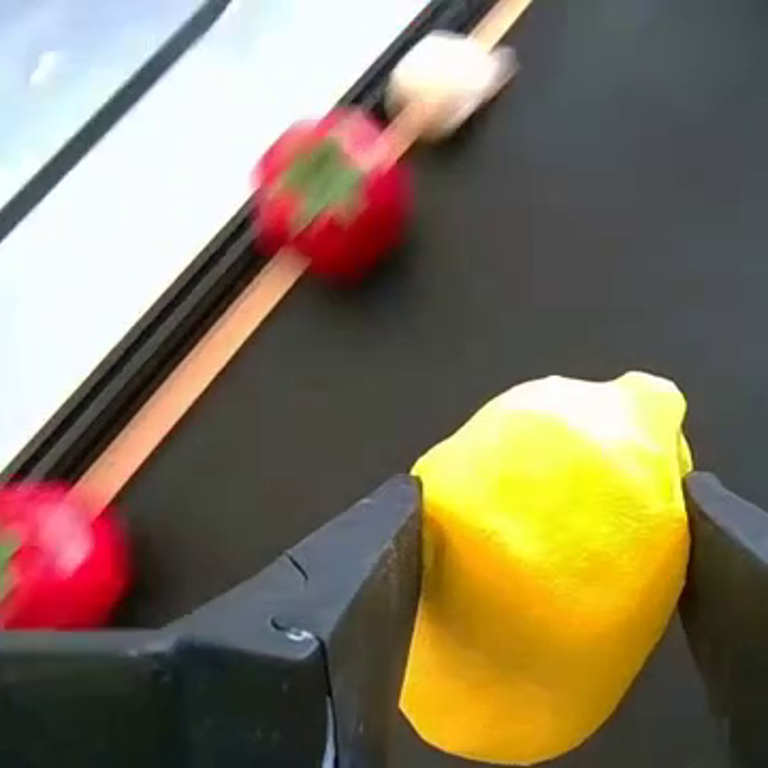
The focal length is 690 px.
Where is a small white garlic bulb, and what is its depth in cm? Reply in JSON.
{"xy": [449, 75], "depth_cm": 34.1}
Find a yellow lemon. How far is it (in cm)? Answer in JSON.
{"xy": [553, 481], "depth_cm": 9.5}
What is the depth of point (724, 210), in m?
0.333
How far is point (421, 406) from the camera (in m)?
0.313
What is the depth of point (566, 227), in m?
0.340
